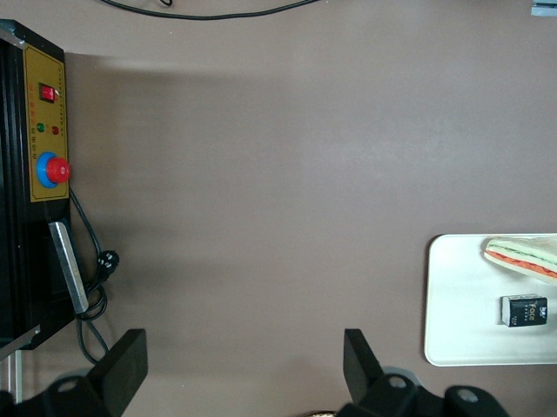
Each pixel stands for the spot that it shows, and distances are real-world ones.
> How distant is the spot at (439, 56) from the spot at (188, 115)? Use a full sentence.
The straight-line distance between the spot at (188, 115) and the spot at (439, 56) is 17.1 inches.
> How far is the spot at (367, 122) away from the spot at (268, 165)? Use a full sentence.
As the crow flies, the spot at (367, 122) to the spot at (268, 165) is 7.2 inches.
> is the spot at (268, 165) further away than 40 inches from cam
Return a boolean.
False
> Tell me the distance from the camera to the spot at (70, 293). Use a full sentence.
The distance between the lens and the spot at (70, 293) is 19.7 inches.
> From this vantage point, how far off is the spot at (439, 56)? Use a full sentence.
The range from the camera to the spot at (439, 56) is 22.2 inches.
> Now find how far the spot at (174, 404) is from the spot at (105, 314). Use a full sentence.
The segment joining the spot at (105, 314) and the spot at (174, 404) has a length of 8.2 inches.
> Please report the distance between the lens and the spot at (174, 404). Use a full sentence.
Relative to the camera, the spot at (174, 404) sits at a depth of 24.3 inches.
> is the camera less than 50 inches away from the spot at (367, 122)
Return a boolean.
True
